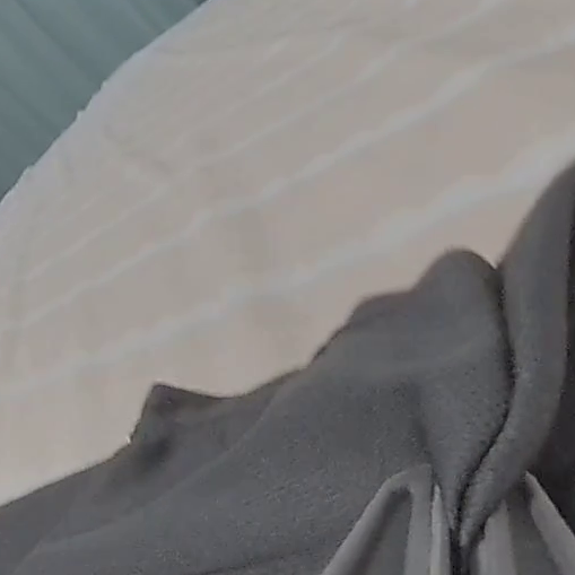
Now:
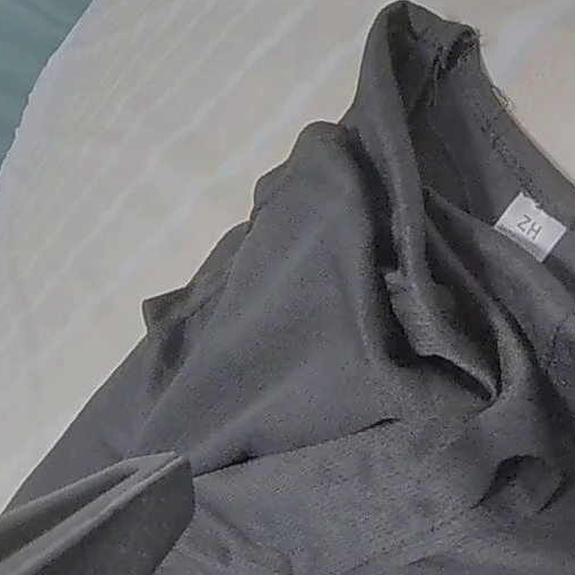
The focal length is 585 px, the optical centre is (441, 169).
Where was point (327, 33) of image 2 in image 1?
[459, 155]
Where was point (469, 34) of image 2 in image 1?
out of view
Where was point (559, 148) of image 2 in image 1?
out of view
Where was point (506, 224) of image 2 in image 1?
out of view
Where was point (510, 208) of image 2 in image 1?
out of view
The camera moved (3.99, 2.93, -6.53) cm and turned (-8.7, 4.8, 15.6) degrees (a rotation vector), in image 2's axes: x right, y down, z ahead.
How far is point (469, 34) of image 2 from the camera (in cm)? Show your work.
Same point in image 1: out of view, so can't triangulate
Depth ≈ 20.5 cm
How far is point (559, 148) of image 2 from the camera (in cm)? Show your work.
Same point in image 1: out of view, so can't triangulate
Depth ≈ 16.5 cm
